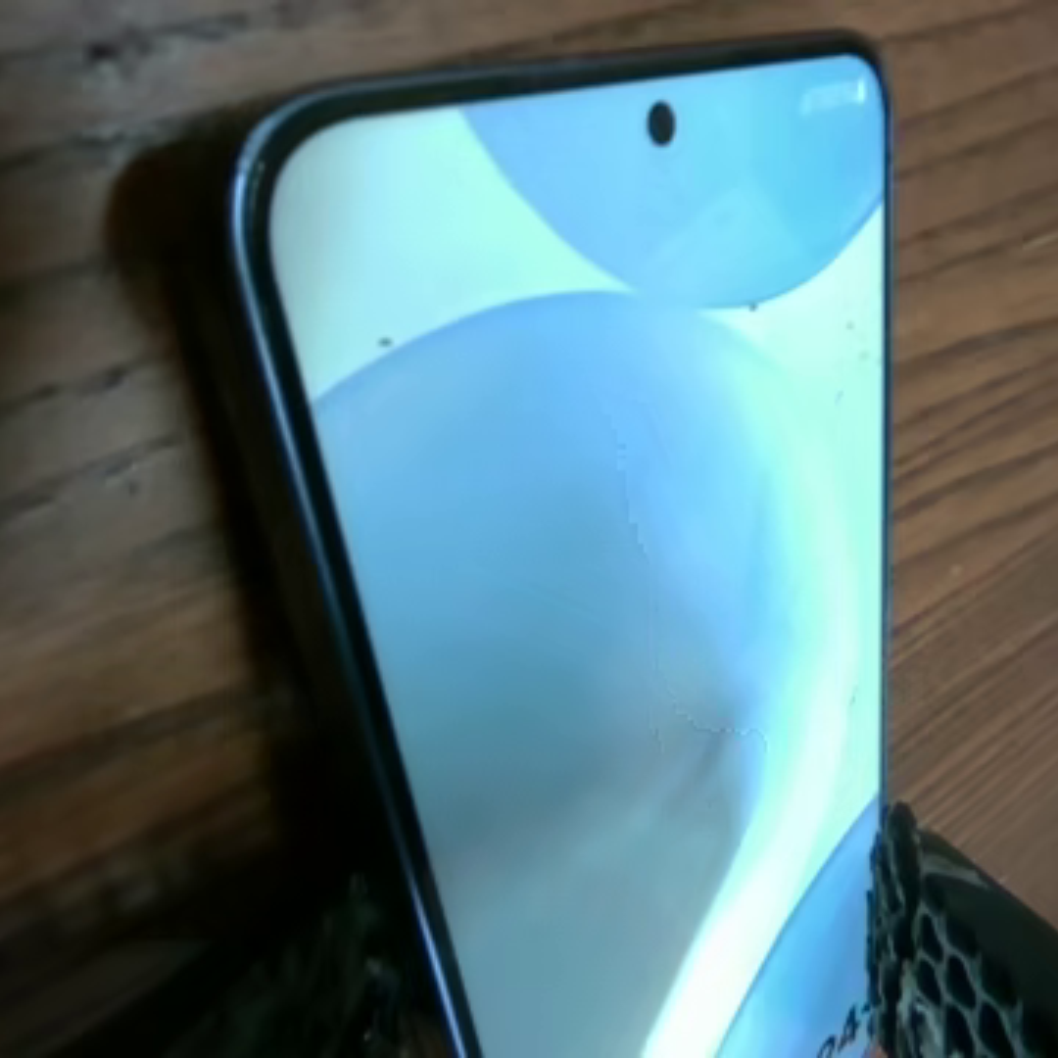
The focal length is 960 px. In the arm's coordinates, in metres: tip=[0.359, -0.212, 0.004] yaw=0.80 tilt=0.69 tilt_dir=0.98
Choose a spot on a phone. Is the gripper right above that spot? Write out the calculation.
Phone: at (559, 251)
Spot straight below the gripper: (639, 869)
Offset right in the image ~ -0.006 m
Offset up in the image ~ 0.059 m
Image right, in the arm's axes = (cos(yaw), sin(yaw)) = (cos(0.80), sin(0.80)) = (0.697, 0.717)
Image up, in the arm's axes = (-sin(yaw), cos(yaw)) = (-0.717, 0.697)
Move = offset right * image right + offset up * image up = -0.006 * (0.697, 0.717) + 0.059 * (-0.717, 0.697) = (-0.046, 0.037) m
Target = tip + move = (0.359, -0.212) + (-0.046, 0.037) = (0.313, -0.175) m
Length of the move = sqrt((-0.046)**2 + 0.037**2) = 0.059 m
Lined up (within 0.02 m)? 0.059 >= 0.02, so no
